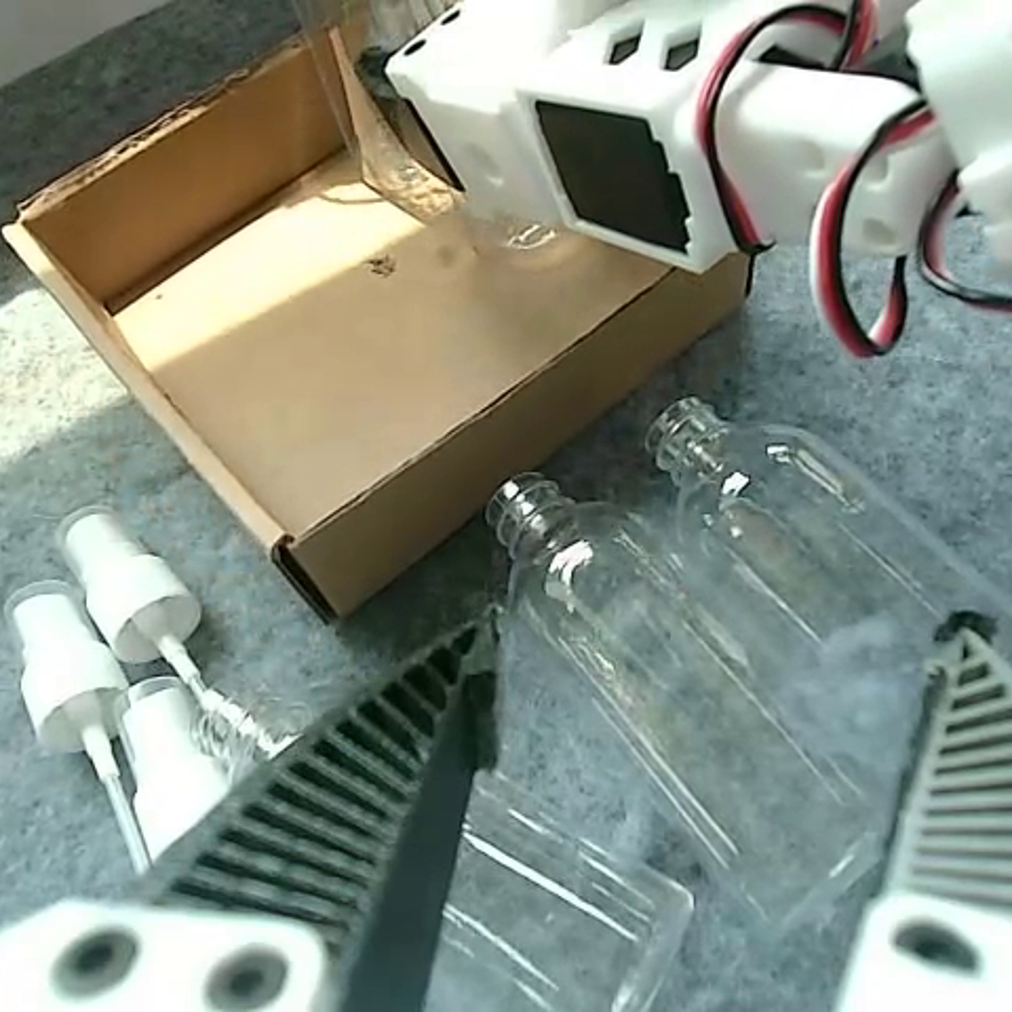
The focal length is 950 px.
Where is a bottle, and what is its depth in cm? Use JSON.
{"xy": [781, 823], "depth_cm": 20.4}
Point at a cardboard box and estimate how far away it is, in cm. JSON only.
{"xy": [348, 370], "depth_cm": 28.1}
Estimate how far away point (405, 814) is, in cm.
9.8
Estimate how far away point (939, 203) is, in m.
0.126
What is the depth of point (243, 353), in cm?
29.0
